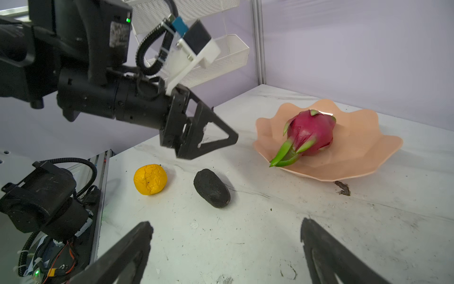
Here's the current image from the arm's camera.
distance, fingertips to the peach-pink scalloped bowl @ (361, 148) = 34.7cm
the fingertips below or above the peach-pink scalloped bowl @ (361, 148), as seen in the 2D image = below
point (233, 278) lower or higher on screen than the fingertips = lower
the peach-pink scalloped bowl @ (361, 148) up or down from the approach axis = down
